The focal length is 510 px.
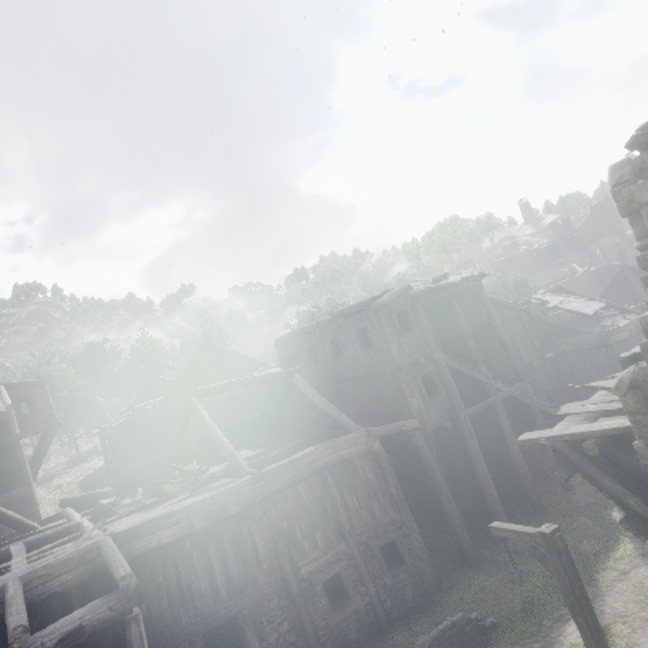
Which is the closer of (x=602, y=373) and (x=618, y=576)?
(x=618, y=576)

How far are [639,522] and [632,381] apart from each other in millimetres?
2866

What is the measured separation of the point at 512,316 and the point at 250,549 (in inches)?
780

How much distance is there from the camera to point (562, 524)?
2175cm

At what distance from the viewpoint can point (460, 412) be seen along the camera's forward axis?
22450 mm

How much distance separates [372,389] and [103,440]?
2549cm

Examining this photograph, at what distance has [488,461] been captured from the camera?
84.7 feet

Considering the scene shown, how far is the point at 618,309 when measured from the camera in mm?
33655

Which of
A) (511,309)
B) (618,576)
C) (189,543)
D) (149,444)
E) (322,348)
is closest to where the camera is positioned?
(189,543)

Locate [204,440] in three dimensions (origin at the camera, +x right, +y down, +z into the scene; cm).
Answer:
(-555, 521, 2369)

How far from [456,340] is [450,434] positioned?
4741mm

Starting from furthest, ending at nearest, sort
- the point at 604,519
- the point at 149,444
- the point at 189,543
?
the point at 149,444
the point at 604,519
the point at 189,543

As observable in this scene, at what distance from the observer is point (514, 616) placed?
16.7m

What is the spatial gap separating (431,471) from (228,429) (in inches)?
367

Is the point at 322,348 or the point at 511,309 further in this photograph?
the point at 511,309

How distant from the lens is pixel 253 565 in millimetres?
16284

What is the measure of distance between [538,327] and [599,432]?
2427 centimetres

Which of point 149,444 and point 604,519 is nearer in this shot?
point 604,519

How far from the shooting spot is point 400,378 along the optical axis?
70.6ft

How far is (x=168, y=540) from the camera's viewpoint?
15.1m

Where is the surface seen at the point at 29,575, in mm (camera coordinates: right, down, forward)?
(-7556, 6340, 13383)

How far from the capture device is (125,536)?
14.6 m

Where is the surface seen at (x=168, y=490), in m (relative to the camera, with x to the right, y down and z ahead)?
(-5.43, 5.67, 18.11)
